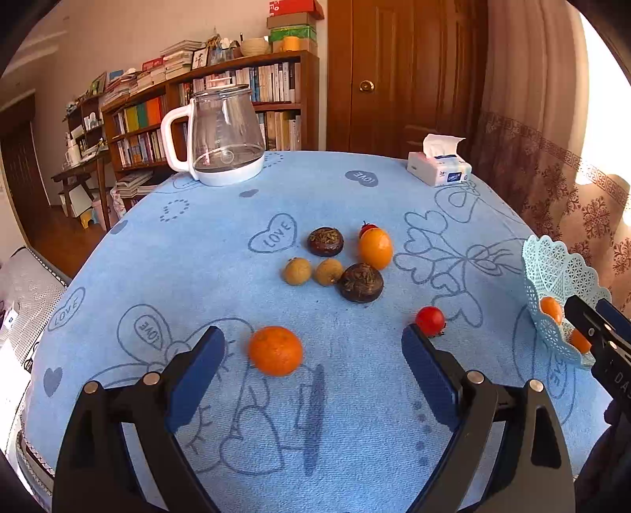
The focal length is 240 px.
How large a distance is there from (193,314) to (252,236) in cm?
12.7

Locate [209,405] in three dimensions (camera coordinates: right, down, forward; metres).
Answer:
(-0.076, 0.108, 0.146)

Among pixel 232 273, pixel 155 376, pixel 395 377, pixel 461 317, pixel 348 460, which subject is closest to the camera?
pixel 155 376

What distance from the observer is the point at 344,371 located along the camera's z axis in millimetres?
175

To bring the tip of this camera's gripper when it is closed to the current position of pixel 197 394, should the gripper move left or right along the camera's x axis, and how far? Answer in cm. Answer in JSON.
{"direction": "left", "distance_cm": 4.4}

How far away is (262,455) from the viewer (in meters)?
0.12

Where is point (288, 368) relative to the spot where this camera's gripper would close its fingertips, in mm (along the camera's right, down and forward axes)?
(-17, 42, 30)

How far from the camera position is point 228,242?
29.3 cm

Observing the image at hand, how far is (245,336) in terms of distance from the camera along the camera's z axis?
198 millimetres

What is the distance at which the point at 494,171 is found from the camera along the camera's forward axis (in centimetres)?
75.5

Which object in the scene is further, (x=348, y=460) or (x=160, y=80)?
(x=160, y=80)

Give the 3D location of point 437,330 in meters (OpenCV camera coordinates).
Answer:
(0.109, 0.061, 0.185)

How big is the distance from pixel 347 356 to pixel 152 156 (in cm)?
175.2

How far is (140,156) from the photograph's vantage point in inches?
51.05

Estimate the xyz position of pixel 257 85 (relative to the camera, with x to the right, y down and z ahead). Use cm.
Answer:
(-26.7, -84.9, 94.0)

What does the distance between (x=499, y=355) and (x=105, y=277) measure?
1.506 feet

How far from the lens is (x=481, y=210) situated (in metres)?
0.37

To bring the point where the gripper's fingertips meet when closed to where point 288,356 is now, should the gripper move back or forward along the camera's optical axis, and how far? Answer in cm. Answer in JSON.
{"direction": "forward", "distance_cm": 3.0}

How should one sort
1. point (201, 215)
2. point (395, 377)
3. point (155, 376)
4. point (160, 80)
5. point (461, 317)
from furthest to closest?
point (160, 80) → point (201, 215) → point (461, 317) → point (395, 377) → point (155, 376)

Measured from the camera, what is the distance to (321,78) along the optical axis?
3.288 ft

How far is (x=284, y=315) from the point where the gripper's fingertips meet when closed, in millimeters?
91

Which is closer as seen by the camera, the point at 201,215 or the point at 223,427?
the point at 223,427

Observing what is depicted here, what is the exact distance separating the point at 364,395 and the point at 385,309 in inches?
3.48

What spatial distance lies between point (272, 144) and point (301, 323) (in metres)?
1.14

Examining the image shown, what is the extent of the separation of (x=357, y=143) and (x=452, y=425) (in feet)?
4.40

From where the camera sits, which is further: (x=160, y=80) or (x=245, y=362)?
(x=160, y=80)

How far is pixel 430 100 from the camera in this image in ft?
3.06
